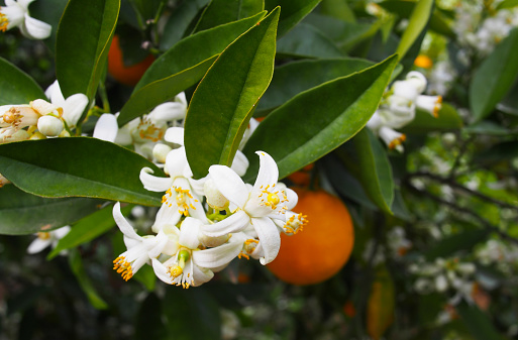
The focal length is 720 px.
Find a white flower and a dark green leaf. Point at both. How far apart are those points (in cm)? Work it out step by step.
White flower: at (251, 205), depth ≈ 28.8 cm
Dark green leaf: at (229, 97), depth ≈ 30.5 cm
Gap in the image plane ≈ 4.6 cm
Depth gap = 30.5 − 28.8 = 1.7 cm
Total distance = √(gap in the image plane² + depth gap²) = √(4.6² + 1.7²) = 4.9 cm
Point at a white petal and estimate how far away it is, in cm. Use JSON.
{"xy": [227, 225], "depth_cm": 28.4}
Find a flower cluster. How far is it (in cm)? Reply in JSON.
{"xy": [208, 217], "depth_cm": 31.1}
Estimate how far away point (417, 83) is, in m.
0.393
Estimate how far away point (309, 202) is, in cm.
44.0
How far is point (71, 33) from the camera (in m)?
0.344
